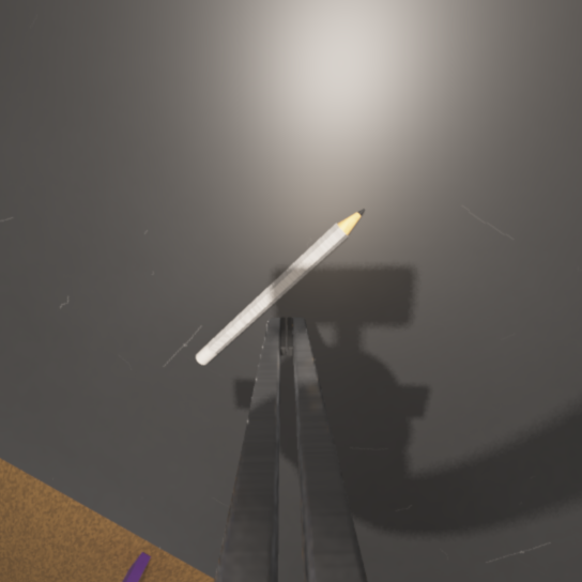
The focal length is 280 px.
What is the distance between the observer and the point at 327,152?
13.0 cm

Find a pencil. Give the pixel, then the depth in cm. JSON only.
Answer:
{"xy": [280, 287], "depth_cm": 14.8}

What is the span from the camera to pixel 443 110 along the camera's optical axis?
0.386 ft

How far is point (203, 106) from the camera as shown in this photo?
0.131 metres

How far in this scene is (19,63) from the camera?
0.450 ft

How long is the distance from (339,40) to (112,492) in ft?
1.197

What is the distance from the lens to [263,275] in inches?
6.13

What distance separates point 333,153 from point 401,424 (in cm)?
16.1

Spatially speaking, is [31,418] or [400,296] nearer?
[400,296]

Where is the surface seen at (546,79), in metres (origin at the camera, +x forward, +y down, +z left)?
(0.109, -0.081, -0.097)

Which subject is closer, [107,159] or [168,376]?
[107,159]

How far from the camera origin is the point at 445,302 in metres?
0.145

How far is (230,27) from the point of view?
0.390 ft

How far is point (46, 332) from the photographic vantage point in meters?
0.197

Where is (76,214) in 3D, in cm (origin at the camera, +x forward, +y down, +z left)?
(16.1, -4.4, 12.3)

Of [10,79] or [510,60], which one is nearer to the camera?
[510,60]

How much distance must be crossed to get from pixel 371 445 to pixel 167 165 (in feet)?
0.679
